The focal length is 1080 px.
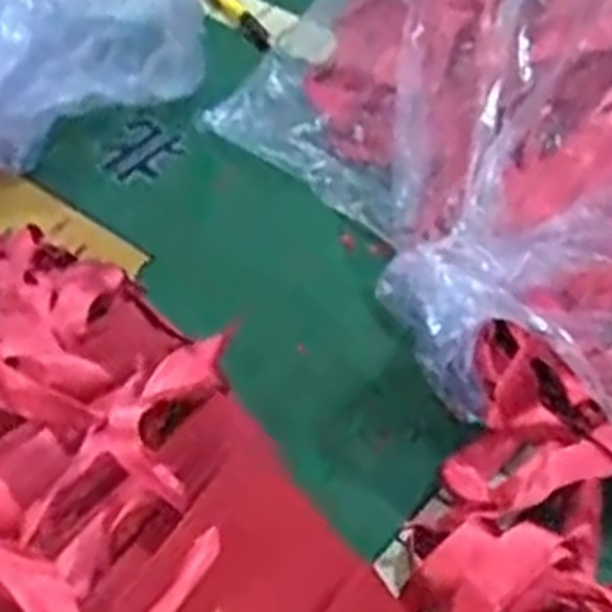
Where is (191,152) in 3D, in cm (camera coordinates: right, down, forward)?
(-7.3, -9.9, 71.6)

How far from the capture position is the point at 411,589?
18.31 inches

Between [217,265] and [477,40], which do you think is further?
[217,265]

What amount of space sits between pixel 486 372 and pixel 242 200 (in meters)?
0.23

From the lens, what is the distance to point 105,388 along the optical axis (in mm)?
457

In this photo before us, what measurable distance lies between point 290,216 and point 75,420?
0.26m

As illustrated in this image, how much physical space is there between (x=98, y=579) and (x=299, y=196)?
0.34 m

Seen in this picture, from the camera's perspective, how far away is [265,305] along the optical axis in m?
0.66

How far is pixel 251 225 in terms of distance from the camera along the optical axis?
0.68 meters

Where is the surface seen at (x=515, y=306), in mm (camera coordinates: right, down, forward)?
(93, 0, 477)

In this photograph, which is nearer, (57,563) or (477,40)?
(57,563)

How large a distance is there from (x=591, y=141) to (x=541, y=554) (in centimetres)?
20.7

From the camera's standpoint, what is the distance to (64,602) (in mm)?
381

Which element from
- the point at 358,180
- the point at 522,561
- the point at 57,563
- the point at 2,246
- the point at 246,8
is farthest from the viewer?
the point at 246,8

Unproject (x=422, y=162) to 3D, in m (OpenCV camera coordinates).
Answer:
(0.065, -0.079, 0.603)

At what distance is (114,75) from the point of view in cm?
68.2

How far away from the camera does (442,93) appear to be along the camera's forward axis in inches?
24.21

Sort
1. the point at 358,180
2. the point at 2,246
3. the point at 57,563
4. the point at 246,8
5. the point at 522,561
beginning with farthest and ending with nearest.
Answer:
the point at 246,8, the point at 358,180, the point at 2,246, the point at 522,561, the point at 57,563

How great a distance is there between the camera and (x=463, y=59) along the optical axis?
62.0 cm

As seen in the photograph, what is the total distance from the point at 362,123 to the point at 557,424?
0.778ft

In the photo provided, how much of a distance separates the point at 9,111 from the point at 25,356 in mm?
267

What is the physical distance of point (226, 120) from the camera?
0.71m
